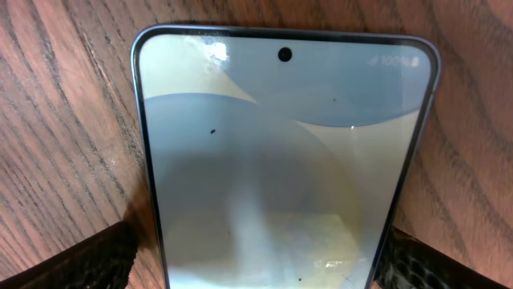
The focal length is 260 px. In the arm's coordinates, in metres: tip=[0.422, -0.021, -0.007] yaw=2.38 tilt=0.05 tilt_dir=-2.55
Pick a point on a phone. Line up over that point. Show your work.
Phone: pixel (284, 111)
Going straight down, the gripper lands at: (254, 237)
Error right in the picture ≈ 0.008 m
Error up in the picture ≈ 0.049 m
Picture right, in the arm's axes = (cos(yaw), sin(yaw)) = (cos(2.38), sin(2.38)) = (-0.724, 0.690)
Picture up, in the arm's axes = (-sin(yaw), cos(yaw)) = (-0.690, -0.724)
Move = error right * picture right + error up * picture up = 0.008 * (-0.724, 0.690) + 0.049 * (-0.690, -0.724) = (-0.040, -0.030) m
Goal = tip + move = (0.422, -0.021) + (-0.040, -0.030) = (0.382, -0.051) m
Length of the move = sqrt((-0.040)^2 + (-0.030)^2) = 0.050 m
Lined up already (within 0.02 m)? 0.050 >= 0.02, so no
